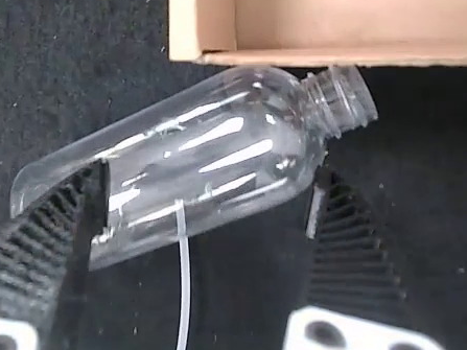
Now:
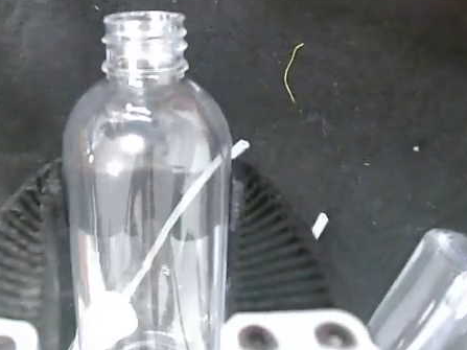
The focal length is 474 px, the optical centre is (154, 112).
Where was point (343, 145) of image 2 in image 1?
[421, 251]
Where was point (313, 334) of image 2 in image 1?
on the gripper
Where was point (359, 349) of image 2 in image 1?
on the gripper
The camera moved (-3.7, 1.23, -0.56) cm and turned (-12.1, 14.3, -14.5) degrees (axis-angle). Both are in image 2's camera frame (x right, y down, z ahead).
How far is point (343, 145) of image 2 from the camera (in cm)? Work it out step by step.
Same point in image 1: (421, 251)
Lens distortion: small
With the camera's turn undone = (421, 251) rotated by (12.1, -14.3, 14.5) degrees = (250, 180)
Disparity in x = 250 - 343 = -93 px
Pixels from centre = 250 - 154 = 96 px
Depth = (focal length · move right - pixels from centre · move ahead) / disparity = (474 · (-3.7) - 96 · (-0.56)) / (-93) = (-1753.8 - (-53.76)) / (-93) = -1700.04 / (-93) = 18.3 cm
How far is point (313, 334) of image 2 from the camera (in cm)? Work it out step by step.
Same point in image 1: it moves with the camera, so can't triangulate
Estimated depth ≈ 7.9 cm
